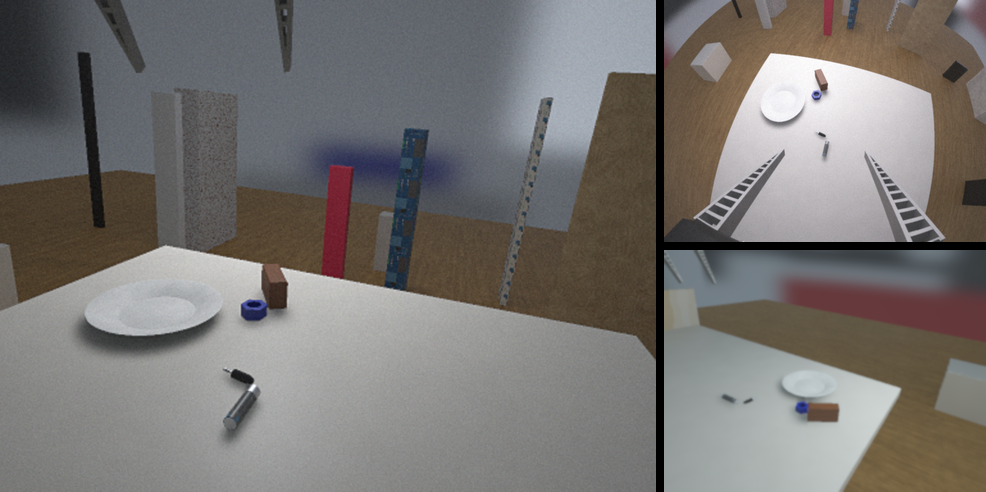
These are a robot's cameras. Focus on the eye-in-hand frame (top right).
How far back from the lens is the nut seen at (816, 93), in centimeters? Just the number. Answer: 51.2
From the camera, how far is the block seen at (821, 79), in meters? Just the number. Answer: 0.492
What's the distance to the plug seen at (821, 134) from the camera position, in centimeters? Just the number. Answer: 45.5
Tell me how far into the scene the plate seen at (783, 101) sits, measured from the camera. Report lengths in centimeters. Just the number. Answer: 50.1
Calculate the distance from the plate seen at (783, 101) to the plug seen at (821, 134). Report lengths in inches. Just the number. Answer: 7.6
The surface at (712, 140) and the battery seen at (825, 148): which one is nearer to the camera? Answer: battery seen at (825, 148)
